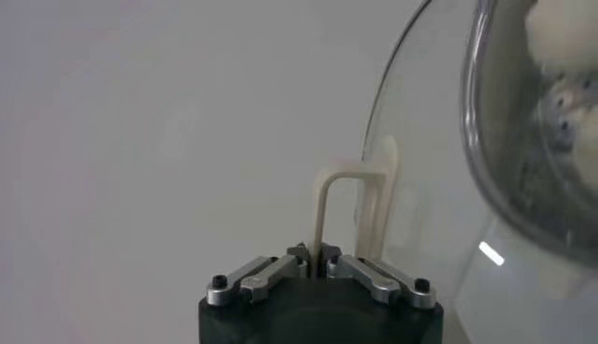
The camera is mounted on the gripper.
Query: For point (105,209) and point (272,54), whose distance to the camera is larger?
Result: Point (105,209).
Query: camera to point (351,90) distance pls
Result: 473 millimeters.
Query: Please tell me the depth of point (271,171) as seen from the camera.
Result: 537 millimeters.
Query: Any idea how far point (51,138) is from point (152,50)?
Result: 239 millimeters.
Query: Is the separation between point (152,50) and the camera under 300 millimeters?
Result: No.
